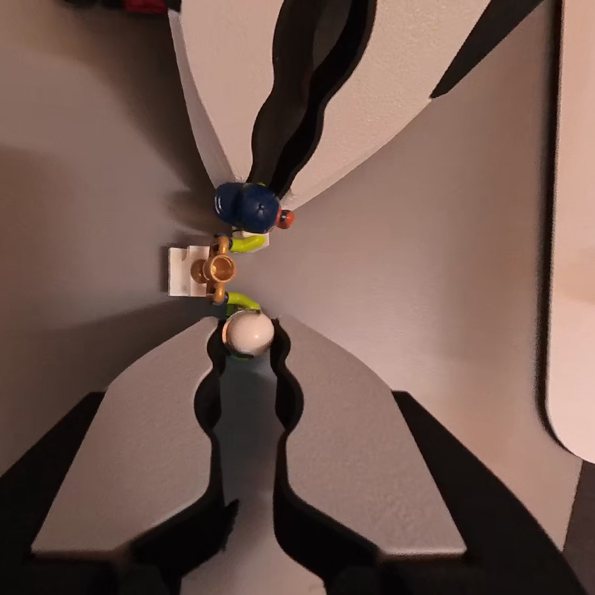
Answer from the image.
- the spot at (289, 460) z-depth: 7.5 centimetres
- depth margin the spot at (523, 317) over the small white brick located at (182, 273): 3.5 centimetres
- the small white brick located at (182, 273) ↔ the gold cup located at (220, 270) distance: 2.1 centimetres
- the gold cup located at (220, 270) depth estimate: 12.7 centimetres
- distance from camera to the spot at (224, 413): 15.3 centimetres
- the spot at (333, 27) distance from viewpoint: 16.3 centimetres
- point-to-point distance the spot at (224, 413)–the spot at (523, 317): 12.2 centimetres
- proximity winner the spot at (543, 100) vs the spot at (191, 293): The spot at (191, 293)
